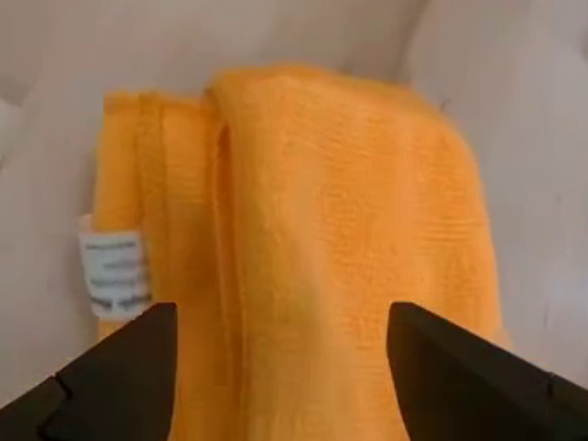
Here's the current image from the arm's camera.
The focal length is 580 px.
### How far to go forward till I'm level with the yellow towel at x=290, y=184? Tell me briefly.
0.025 metres.

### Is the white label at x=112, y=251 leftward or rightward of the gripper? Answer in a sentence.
I'm going with left.

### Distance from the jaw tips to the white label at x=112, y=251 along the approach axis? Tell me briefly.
0.023 metres from the fingertips.

